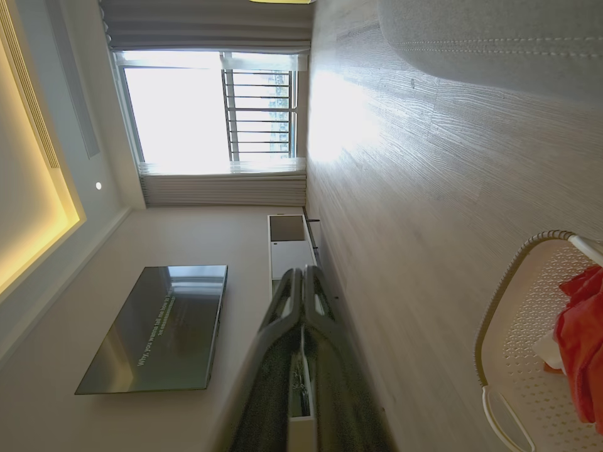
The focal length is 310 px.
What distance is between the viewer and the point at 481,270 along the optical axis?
28.06 inches

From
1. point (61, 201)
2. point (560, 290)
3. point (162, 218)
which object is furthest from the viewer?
point (162, 218)

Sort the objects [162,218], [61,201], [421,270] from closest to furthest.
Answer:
[421,270] < [61,201] < [162,218]

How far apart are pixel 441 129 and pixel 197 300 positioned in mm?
1892

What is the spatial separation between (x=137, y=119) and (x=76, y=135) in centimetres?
78.0

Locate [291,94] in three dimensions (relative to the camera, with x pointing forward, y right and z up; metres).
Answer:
(3.365, -0.113, 1.426)

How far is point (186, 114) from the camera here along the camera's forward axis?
11.268 feet

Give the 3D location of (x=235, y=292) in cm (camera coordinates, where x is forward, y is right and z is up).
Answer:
(233.4, -49.7, -50.0)

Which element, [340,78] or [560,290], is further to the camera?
[340,78]

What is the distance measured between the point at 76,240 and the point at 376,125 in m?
2.808

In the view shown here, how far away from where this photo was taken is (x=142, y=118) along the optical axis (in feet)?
11.159

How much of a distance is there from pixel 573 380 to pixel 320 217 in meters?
2.452

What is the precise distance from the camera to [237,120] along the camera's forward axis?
11.511 ft

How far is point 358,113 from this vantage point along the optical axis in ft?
5.165

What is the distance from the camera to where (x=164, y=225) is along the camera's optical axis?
3.232 meters

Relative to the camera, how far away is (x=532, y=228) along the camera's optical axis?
0.566 m

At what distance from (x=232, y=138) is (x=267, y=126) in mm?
424

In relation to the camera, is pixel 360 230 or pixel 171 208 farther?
pixel 171 208

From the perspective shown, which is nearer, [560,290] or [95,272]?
[560,290]

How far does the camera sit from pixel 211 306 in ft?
6.918

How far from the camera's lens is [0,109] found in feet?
7.005

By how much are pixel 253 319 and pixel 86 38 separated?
2904mm

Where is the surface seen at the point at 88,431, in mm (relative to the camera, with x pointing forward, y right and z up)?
(1523, -1072, -1038)
